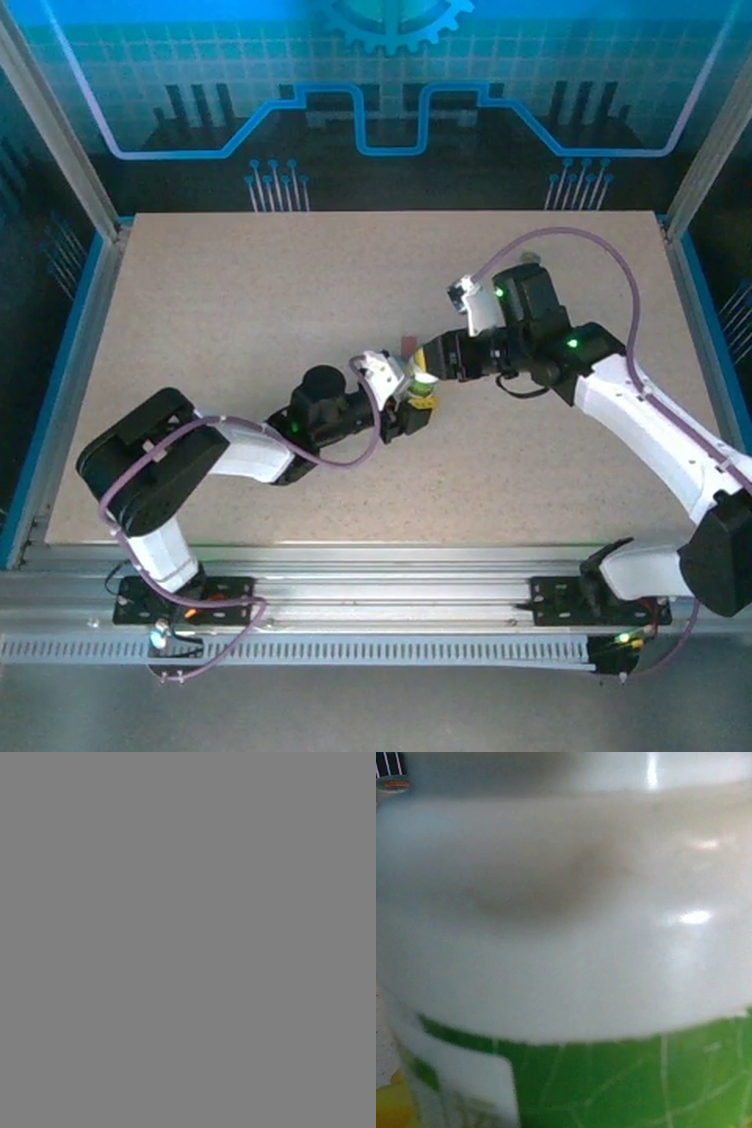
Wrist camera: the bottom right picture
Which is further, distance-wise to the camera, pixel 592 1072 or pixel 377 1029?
pixel 377 1029

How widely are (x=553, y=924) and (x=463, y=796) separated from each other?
0.72 inches

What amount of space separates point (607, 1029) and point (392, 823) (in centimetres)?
3.4

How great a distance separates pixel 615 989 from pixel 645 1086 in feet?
0.041

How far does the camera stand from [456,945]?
0.046 m

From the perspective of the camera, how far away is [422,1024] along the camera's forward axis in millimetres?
52

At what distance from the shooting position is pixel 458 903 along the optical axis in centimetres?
4.5

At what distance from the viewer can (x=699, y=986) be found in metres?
0.045

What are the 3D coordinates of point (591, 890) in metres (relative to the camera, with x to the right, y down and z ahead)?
(0.003, -0.005, 0.042)

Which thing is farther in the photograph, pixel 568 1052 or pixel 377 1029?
pixel 377 1029

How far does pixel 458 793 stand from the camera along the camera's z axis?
4.8 centimetres

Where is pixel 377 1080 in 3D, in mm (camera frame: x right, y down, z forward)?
(-103, 78, 246)

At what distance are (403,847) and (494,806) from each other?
0.45 inches

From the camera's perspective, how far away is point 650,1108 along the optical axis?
0.158ft

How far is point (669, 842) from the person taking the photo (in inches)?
1.70

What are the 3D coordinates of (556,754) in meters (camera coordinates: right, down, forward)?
(-0.001, -0.019, 0.043)

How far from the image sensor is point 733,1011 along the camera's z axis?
0.155 feet

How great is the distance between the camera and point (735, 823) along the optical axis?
0.046m

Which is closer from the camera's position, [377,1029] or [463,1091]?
[463,1091]

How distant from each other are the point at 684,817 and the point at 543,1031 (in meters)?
0.027
